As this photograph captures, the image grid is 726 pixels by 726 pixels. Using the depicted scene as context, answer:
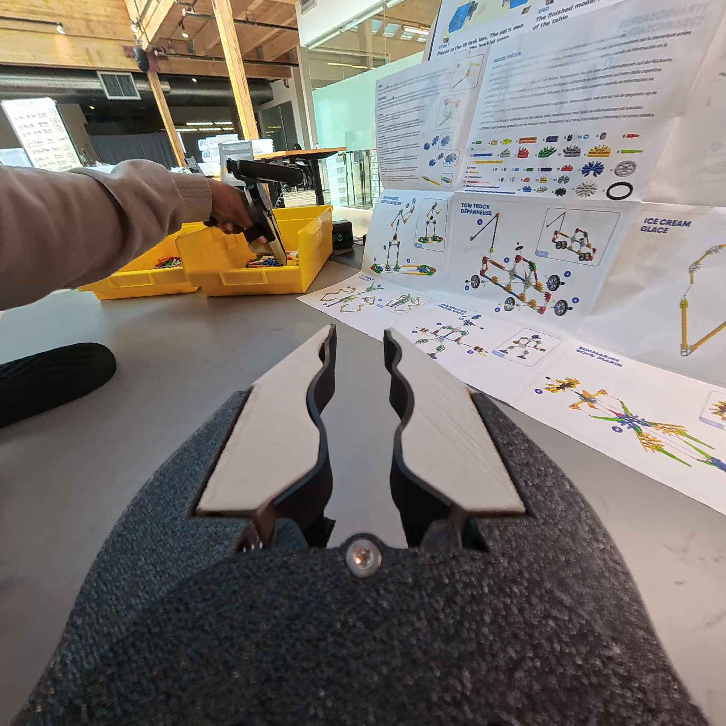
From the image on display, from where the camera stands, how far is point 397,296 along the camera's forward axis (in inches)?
19.37

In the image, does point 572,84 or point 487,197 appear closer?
point 572,84

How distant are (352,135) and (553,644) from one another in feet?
20.262

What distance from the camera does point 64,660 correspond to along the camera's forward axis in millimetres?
44

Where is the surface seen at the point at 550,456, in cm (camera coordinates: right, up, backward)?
(13.9, -6.9, -22.5)

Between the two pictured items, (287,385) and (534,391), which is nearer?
(287,385)

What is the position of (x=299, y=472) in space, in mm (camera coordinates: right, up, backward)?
(-15, -25, -70)

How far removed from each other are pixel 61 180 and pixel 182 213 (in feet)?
0.471

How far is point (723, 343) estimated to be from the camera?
265 millimetres

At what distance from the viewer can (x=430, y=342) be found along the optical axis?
371 mm

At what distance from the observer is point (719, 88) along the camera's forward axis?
0.240m

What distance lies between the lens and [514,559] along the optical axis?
0.055 metres

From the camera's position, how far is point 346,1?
401.4cm

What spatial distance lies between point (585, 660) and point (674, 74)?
1.344 ft

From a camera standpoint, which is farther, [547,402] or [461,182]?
[461,182]

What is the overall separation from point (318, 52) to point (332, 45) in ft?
0.903

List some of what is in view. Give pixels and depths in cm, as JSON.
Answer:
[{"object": "grey table", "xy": [157, 392], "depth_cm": 33.0}, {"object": "large folded instruction sheet", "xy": [549, 255], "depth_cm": 34.9}, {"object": "bin", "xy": [250, 275], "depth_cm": 50.7}]

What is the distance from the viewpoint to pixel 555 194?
32.2 centimetres
